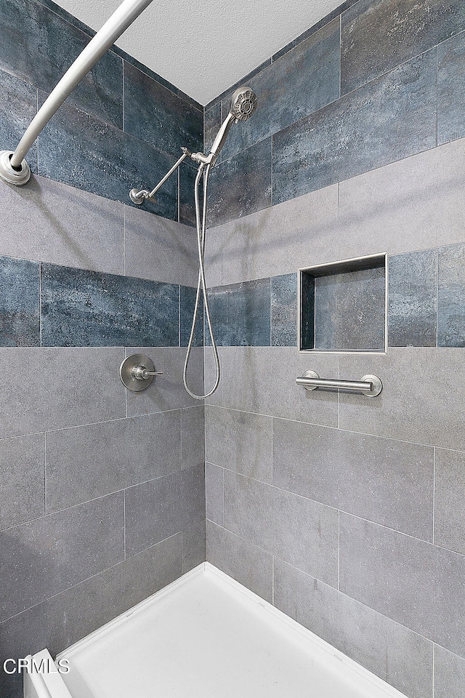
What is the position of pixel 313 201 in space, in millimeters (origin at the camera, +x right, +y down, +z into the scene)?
(302, -548, 1302)

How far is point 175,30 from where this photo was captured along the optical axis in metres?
1.31

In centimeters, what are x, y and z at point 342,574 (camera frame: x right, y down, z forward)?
(39, 80, 124)

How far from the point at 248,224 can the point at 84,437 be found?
110cm

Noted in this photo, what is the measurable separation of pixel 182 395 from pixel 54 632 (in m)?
0.96

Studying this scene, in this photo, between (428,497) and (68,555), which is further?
(68,555)

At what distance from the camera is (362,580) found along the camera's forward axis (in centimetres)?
118

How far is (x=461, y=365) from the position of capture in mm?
979

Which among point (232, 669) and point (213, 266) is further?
point (213, 266)

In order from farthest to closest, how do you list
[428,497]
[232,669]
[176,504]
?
1. [176,504]
2. [232,669]
3. [428,497]

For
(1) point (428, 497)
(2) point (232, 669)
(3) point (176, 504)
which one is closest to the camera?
(1) point (428, 497)

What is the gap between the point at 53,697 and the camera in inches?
40.7

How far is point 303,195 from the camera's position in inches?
52.4

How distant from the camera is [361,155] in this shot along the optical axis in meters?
1.17

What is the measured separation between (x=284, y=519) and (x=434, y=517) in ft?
1.89

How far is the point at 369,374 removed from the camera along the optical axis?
1156mm

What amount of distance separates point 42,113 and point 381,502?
148 centimetres

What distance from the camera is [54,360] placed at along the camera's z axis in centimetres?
122

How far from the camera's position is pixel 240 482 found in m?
1.58

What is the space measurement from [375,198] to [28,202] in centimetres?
114

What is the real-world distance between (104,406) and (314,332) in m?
0.87

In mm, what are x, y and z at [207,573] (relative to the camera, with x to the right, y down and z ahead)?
(-123, 1099, 1713)
